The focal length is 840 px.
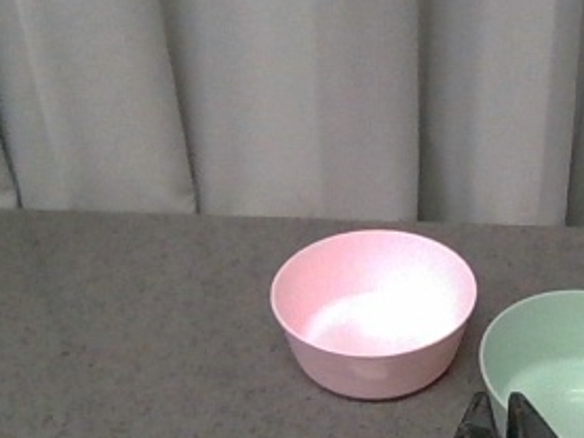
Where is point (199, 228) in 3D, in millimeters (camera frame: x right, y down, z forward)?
(-69, 7, 655)

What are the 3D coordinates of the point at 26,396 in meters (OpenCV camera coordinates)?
(-0.151, 0.103, 0.507)

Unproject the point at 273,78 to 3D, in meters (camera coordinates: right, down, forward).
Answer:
(-0.012, -0.099, 0.599)

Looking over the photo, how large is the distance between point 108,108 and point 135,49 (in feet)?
0.17

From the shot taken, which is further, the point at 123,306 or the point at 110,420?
the point at 123,306

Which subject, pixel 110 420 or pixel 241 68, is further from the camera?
pixel 241 68

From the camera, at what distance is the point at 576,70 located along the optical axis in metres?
0.57

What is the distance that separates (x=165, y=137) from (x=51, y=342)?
174 mm

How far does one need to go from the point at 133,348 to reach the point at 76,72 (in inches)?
7.97

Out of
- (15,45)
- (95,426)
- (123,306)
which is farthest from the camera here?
(15,45)

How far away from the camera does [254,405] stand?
484 mm

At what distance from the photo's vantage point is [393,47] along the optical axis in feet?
1.87

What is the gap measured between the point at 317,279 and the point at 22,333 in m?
0.19

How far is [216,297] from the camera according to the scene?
57.5 centimetres

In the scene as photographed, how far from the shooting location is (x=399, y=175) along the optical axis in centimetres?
62.8

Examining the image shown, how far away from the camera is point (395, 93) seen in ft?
1.94

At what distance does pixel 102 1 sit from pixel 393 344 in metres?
0.29

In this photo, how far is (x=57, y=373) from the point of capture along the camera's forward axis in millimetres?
521

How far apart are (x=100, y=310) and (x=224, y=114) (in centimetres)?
16.7

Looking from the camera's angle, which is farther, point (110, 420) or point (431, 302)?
point (431, 302)

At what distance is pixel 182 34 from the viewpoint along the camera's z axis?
0.60 meters

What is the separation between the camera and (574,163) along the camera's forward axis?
24.37 inches

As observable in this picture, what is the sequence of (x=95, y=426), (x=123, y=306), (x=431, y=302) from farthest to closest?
(x=123, y=306)
(x=431, y=302)
(x=95, y=426)
